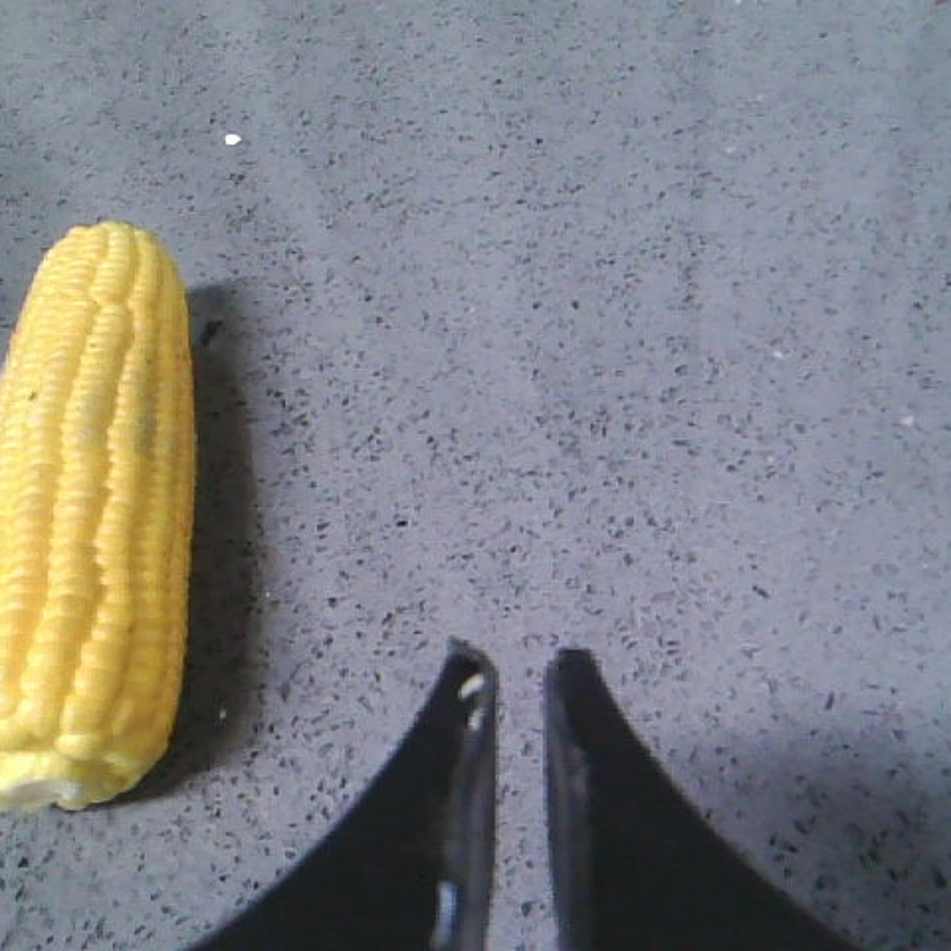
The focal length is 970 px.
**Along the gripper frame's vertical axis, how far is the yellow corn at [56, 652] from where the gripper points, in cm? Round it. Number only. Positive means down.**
3

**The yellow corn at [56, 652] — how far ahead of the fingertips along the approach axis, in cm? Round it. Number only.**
6

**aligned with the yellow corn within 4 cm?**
no

